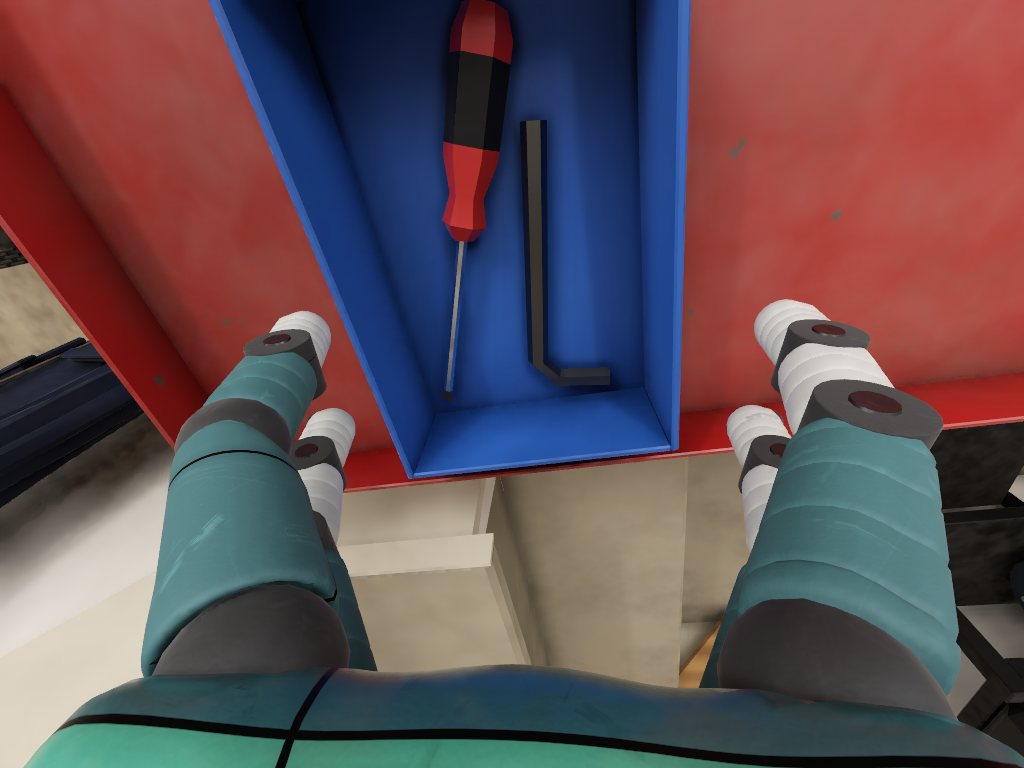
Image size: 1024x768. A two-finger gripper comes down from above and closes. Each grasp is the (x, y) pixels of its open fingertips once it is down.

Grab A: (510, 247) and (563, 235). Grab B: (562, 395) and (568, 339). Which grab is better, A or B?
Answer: A

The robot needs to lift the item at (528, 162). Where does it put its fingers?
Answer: [[503, 291], [568, 269]]

